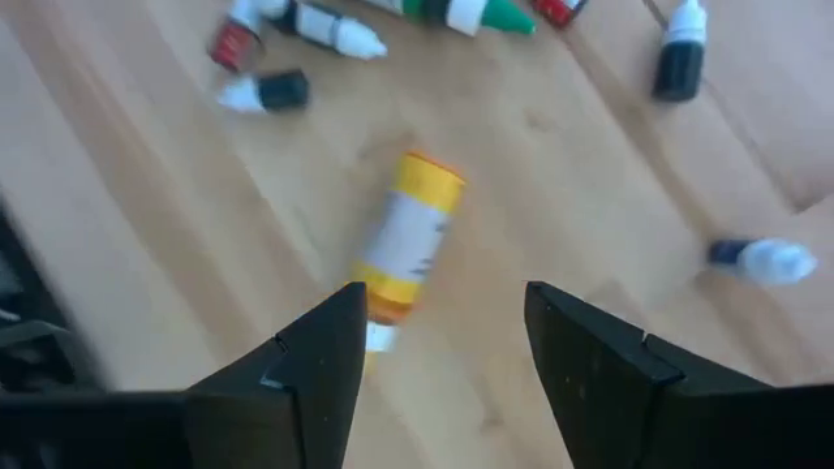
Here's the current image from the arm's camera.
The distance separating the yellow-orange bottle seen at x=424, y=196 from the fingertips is 86 mm.
